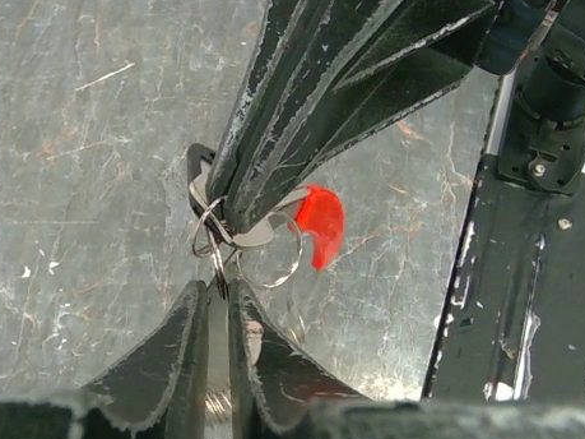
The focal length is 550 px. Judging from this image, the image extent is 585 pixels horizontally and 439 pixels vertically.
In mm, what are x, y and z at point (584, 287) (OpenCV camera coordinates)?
(239, 57, 487)

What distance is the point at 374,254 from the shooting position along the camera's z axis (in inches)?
19.41

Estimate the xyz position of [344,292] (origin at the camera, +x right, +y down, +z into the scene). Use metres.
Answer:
(0.042, 0.062, 0.476)

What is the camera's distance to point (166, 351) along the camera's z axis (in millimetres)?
93

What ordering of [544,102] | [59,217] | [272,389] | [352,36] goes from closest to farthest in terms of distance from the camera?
[272,389] < [352,36] < [59,217] < [544,102]

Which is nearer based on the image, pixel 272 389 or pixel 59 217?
pixel 272 389

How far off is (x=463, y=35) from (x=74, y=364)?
398mm

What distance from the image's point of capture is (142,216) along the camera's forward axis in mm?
498

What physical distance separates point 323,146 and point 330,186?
0.382 meters

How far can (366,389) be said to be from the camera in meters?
0.440

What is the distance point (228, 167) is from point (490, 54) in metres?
0.079

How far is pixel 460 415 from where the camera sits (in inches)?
1.35

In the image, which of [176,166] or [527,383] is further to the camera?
[176,166]

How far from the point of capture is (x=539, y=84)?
20.94 inches

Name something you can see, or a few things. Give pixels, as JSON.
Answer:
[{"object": "keyring", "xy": [269, 259]}, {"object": "small key", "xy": [196, 162]}]

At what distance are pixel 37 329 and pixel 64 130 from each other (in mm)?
208

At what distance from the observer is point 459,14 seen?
0.441 ft

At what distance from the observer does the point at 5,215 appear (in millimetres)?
491
